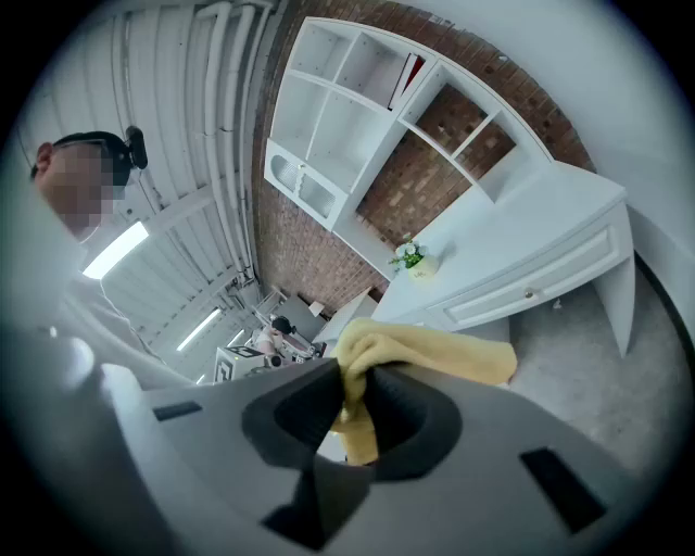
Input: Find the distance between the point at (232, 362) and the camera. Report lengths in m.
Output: About 0.182 metres.
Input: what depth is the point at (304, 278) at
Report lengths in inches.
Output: The point at (304, 278) sits about 95.4 inches away.
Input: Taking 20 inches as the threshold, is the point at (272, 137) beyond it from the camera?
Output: Yes.
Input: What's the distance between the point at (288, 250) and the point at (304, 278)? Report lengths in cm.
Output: Roughly 50.2 centimetres in a straight line.
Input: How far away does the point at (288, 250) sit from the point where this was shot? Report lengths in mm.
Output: 2151 millimetres, roughly.
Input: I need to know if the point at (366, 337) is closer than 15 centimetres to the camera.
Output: Yes.
